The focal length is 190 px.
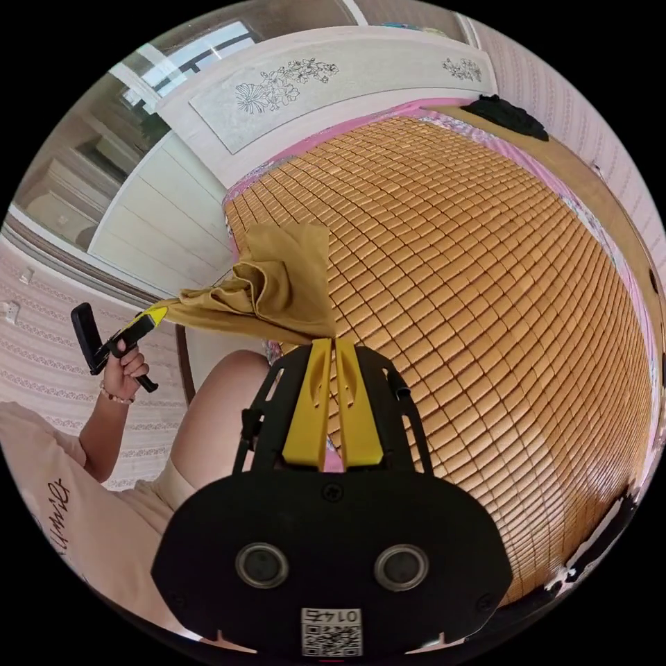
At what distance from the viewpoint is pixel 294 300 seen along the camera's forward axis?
0.225 meters

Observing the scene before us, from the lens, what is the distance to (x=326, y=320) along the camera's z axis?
8.02 inches

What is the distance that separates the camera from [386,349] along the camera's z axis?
0.698 ft

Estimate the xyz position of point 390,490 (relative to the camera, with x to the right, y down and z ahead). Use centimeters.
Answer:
(1.6, 4.1, 4.3)

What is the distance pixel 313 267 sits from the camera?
0.229m

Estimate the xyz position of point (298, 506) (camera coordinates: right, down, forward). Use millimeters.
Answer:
(-9, 44, 40)

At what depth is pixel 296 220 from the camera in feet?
0.926

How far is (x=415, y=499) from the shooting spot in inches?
1.56

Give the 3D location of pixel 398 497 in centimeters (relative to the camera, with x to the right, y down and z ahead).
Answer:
(1.8, 4.2, 4.1)

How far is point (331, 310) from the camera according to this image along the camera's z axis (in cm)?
20.6

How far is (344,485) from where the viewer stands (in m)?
0.045

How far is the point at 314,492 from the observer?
4.4 centimetres
